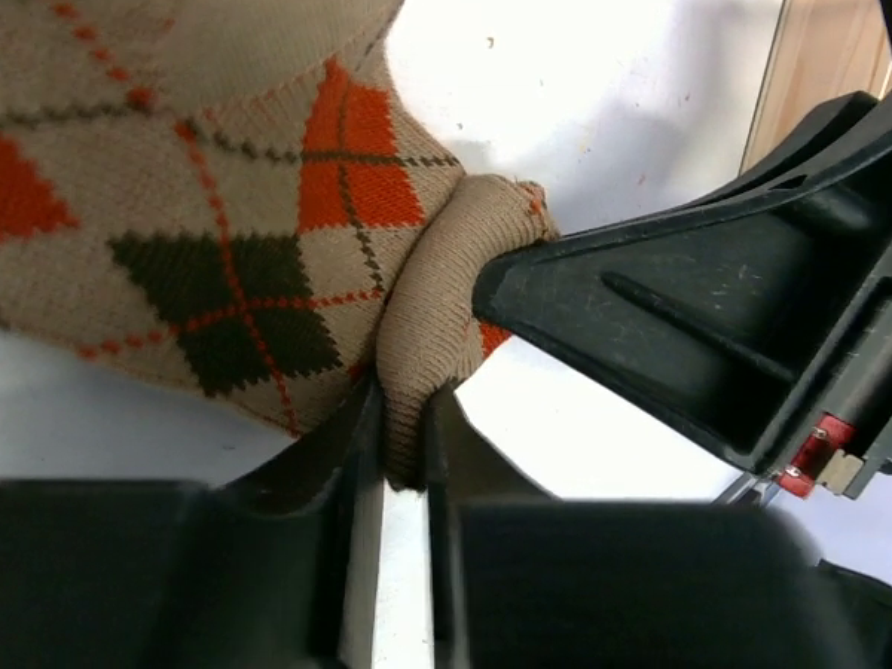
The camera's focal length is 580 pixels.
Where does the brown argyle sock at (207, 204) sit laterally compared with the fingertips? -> That's 1.3 inches left.
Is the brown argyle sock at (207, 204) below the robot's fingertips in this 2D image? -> No.
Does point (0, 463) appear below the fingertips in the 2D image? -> Yes.
